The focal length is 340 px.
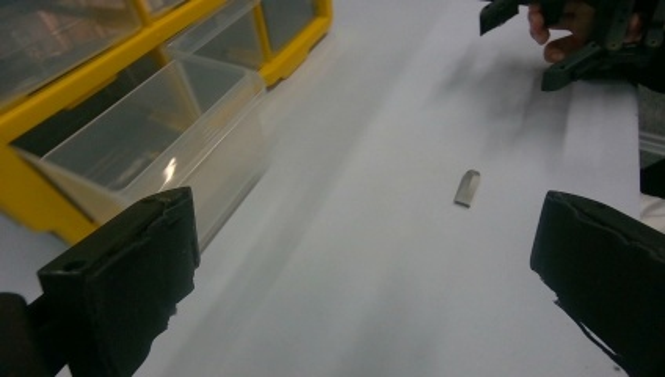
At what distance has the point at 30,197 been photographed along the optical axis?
0.648 ft

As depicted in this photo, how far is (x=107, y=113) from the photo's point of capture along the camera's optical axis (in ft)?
0.695

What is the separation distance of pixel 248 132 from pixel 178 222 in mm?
177

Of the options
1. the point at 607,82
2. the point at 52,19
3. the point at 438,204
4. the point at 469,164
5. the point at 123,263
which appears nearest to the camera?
the point at 123,263

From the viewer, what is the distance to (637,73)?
0.339m

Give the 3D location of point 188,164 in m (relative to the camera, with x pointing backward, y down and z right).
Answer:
(-0.195, -0.014, -0.082)

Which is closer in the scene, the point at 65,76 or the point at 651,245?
the point at 651,245

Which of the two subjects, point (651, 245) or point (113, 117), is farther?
point (113, 117)

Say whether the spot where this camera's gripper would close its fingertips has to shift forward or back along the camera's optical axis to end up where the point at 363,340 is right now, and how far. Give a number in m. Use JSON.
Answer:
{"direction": "forward", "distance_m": 0.097}

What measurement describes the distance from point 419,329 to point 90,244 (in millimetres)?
196

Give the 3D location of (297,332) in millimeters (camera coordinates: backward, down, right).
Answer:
(-215, 92, -21)

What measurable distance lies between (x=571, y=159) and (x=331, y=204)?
8.37 inches

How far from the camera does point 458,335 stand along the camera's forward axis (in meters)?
0.208

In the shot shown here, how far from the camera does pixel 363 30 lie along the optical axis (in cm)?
46.2

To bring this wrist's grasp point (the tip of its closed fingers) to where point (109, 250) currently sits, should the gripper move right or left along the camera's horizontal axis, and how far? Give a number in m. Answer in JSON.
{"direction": "left", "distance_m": 0.050}

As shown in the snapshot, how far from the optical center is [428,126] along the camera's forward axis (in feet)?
1.087

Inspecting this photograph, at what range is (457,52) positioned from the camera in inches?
16.22

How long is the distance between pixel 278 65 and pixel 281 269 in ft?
0.777

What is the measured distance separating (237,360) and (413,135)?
237 mm

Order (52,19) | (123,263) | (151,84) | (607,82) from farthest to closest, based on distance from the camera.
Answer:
(607,82)
(151,84)
(52,19)
(123,263)

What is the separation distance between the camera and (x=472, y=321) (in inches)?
8.37

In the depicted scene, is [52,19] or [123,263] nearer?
[123,263]

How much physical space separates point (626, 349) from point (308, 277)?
19.2 cm

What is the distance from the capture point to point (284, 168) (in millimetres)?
307

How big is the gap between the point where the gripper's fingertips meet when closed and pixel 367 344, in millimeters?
131

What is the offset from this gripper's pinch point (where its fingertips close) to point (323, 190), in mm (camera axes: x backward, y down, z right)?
(-176, -4, -17)

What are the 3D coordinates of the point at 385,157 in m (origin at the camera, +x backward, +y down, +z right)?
(-0.309, -0.027, 0.049)
